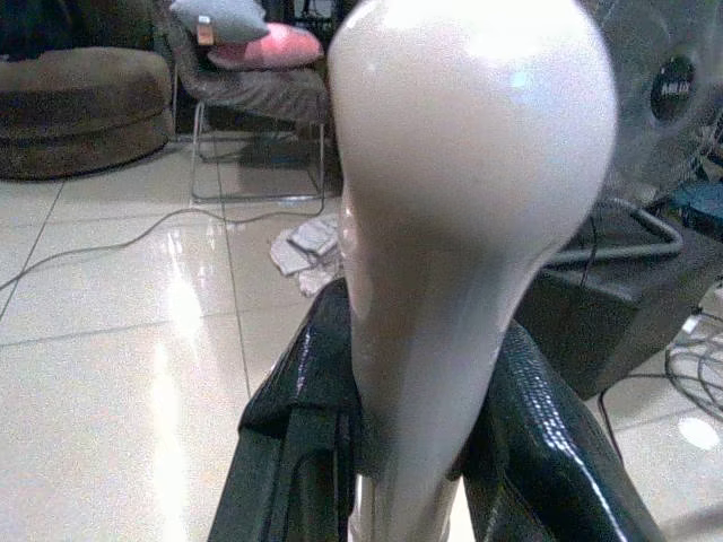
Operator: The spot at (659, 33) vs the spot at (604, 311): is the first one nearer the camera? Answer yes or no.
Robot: yes
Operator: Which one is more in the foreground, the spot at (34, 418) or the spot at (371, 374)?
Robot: the spot at (371, 374)
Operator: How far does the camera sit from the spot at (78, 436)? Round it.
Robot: 0.85 m
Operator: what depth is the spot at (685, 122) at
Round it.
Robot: 0.79 m
